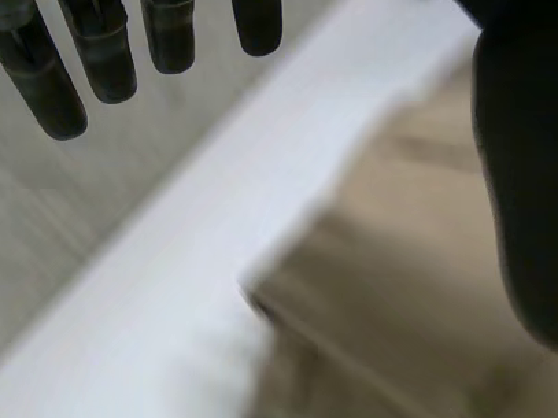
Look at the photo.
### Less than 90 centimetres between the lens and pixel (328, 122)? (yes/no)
yes

